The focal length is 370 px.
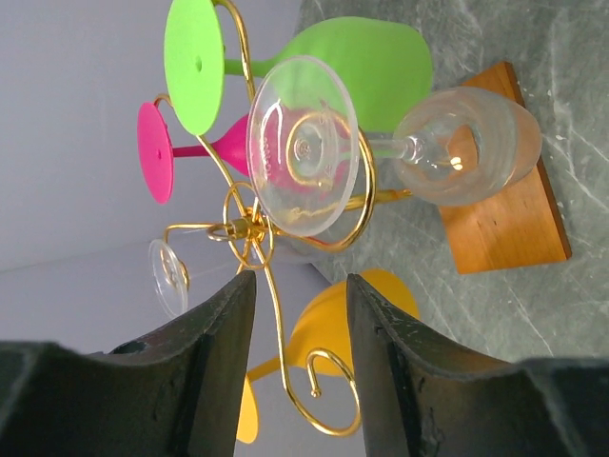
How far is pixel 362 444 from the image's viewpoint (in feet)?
1.58

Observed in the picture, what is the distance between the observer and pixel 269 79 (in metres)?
0.15

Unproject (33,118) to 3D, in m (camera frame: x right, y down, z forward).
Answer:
(-0.352, -0.147, 0.481)

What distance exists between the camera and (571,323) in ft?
1.27

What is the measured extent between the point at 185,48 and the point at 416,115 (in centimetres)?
13.7

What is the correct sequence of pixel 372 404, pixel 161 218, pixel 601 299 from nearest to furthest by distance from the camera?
pixel 372 404 → pixel 601 299 → pixel 161 218

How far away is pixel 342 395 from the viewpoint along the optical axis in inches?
21.01

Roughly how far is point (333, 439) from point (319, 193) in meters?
0.44

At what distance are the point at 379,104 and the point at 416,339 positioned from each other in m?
0.21

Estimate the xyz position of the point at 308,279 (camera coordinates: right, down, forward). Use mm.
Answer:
(10, 94, 723)

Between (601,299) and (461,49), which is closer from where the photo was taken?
(601,299)

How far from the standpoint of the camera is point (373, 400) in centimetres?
9.8

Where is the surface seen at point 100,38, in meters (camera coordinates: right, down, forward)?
(-0.262, -0.248, 0.475)

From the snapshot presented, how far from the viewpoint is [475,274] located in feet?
1.51

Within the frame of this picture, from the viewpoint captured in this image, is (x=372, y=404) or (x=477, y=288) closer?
(x=372, y=404)

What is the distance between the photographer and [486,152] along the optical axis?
207mm

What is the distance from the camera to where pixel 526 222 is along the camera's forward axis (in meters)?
0.39

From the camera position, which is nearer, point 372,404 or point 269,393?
point 372,404

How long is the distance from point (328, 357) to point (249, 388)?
7.8 centimetres

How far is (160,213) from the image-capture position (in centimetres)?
68.7

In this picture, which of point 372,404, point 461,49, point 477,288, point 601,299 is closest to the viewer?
point 372,404

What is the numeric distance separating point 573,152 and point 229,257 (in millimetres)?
557

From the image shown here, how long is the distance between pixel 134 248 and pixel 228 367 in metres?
0.64
